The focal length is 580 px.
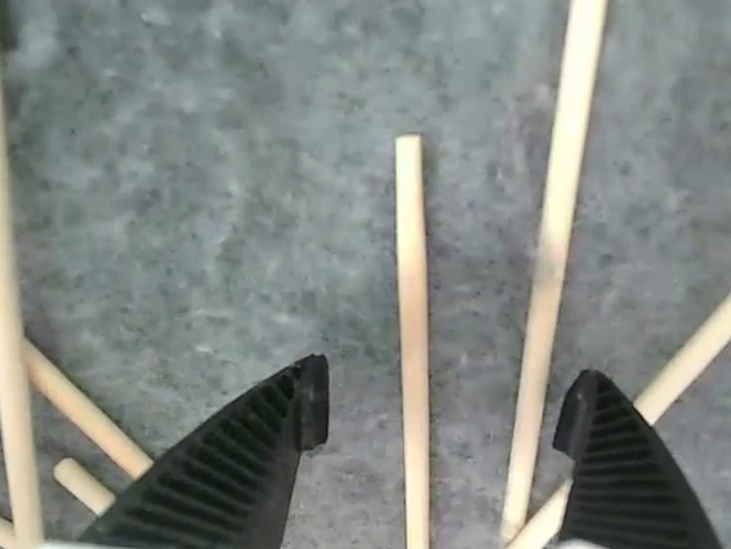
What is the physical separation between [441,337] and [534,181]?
3.7 cm

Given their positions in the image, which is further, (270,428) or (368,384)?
(368,384)

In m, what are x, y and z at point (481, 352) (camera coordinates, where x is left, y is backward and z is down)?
(-0.025, -0.124, 0.017)

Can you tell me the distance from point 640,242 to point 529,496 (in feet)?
0.217

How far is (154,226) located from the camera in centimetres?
11.4

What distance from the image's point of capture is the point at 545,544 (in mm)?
145

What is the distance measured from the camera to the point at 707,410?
0.130 meters

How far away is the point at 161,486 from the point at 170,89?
2.62 inches

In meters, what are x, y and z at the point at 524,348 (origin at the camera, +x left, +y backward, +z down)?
(-0.034, -0.124, 0.016)

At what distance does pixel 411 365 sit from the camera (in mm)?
123

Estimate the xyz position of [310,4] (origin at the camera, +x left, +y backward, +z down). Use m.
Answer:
(0.009, -0.099, -0.045)

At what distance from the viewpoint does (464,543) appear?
14.6 cm

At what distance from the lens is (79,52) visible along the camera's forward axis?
10.2 cm

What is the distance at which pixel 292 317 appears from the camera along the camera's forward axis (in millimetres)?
121

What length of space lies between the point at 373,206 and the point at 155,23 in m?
0.049

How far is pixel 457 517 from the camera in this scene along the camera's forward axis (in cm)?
14.3

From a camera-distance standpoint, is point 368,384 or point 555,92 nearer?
point 555,92

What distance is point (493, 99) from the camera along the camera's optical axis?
4.10 inches

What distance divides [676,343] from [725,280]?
1.6 cm
